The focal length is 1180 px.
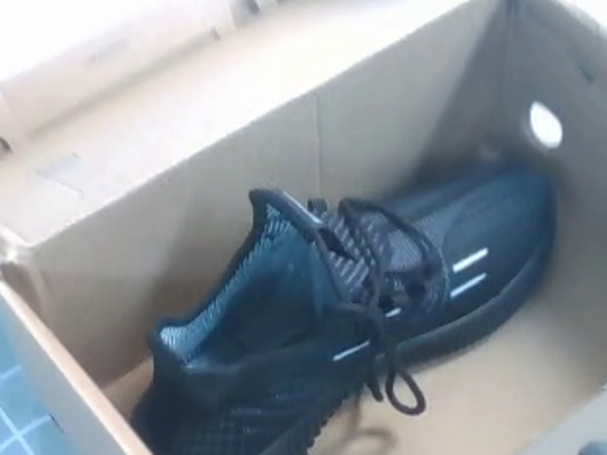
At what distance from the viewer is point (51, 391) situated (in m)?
0.540

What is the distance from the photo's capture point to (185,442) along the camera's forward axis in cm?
55.1

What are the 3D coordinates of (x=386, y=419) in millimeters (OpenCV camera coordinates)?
(42, 98, 603)

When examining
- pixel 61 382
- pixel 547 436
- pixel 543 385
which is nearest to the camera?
pixel 547 436

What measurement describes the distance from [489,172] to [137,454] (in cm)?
28.3

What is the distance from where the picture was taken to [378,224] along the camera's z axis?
23.30 inches

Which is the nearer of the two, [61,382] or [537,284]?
[61,382]

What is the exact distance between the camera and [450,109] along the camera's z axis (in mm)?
655

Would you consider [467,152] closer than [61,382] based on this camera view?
No

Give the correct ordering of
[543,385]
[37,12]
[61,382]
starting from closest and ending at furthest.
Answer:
1. [61,382]
2. [543,385]
3. [37,12]

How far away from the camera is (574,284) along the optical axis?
0.651 meters

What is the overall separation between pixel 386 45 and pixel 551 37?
0.296ft

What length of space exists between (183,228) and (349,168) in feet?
0.338

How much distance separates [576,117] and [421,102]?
0.082 meters

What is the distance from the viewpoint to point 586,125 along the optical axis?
637 millimetres

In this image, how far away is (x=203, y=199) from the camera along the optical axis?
0.574m

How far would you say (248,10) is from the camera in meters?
0.759

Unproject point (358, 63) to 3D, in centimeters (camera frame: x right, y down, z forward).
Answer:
(2.7, -8.1, 58.9)

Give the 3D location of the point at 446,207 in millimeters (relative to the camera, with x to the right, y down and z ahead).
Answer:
(74, -10, 621)

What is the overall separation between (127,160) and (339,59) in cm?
11.9

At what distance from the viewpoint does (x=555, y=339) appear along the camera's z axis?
0.629m

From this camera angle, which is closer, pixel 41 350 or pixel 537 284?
pixel 41 350

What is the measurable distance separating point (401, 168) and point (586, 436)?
220mm
